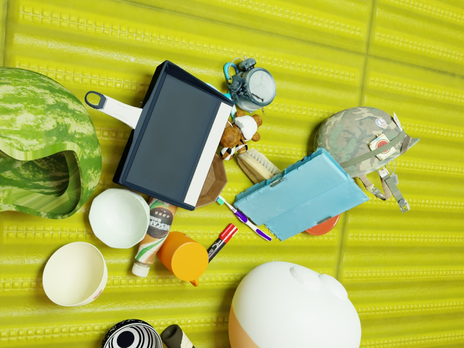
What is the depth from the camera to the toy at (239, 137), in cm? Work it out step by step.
Edge pixels: (241, 109), (241, 153)
True size parallel to the image plane ≈ 9.2 cm
Size in the image = 153 - 109 = 44 px
Focal length ≈ 440 px
Depth = focal length · true size / size in the image = 440 · 9.2 / 44 = 92.0 cm
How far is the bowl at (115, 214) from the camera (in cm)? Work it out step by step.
Edge pixels: (88, 218), (149, 218)
True size parallel to the image plane ≈ 11.7 cm
Size in the image = 149 - 88 = 61 px
Depth = focal length · true size / size in the image = 440 · 11.7 / 61 = 84.4 cm
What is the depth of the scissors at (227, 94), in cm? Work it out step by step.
Edge pixels: (206, 82), (232, 118)
True size parallel to the image plane ≈ 9.5 cm
Size in the image = √((232 - 206)² + (118 - 82)²) = 44 px
Depth = focal length · true size / size in the image = 440 · 9.5 / 44 = 95.0 cm
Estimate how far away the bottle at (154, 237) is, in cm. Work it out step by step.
Edge pixels: (164, 201), (138, 276)
True size parallel to the image plane ≈ 15.9 cm
Size in the image = √((164 - 138)² + (276 - 201)²) = 79 px
Depth = focal length · true size / size in the image = 440 · 15.9 / 79 = 88.6 cm
